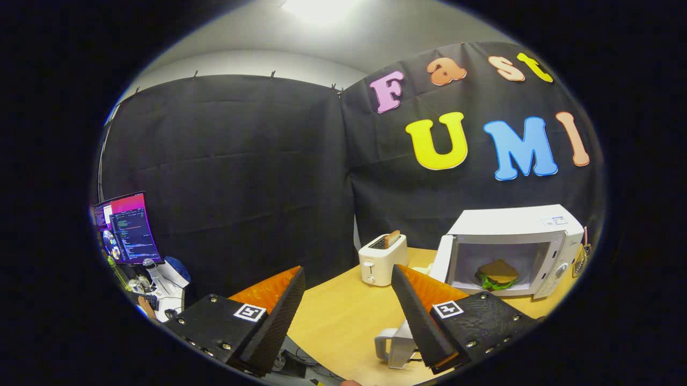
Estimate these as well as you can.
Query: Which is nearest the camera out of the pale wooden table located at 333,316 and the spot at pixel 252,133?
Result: pale wooden table located at 333,316
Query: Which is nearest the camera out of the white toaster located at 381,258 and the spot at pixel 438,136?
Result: white toaster located at 381,258
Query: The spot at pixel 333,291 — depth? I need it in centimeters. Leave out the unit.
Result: 58.7
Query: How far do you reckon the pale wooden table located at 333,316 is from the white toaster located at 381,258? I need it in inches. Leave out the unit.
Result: 10.6
